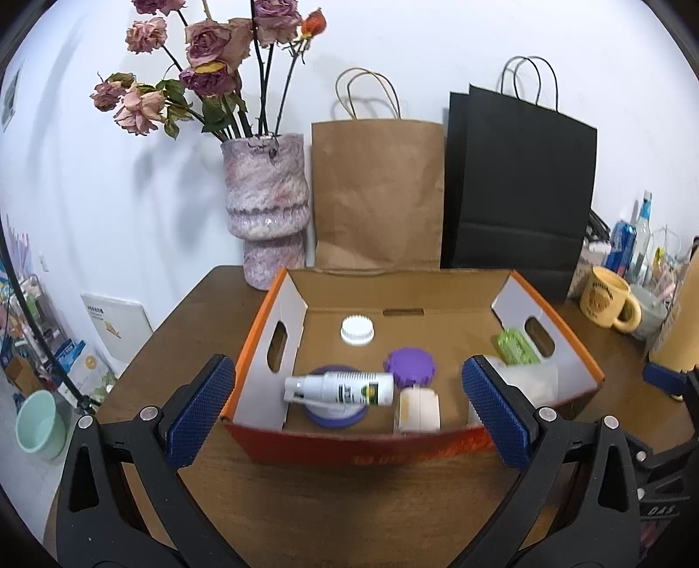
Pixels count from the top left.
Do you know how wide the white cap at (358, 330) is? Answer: 0.040 metres
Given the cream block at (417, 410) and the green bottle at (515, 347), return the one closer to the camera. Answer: The cream block
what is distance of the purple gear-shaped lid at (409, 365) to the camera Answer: 0.260 metres
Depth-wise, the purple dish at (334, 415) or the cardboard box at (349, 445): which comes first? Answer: The cardboard box
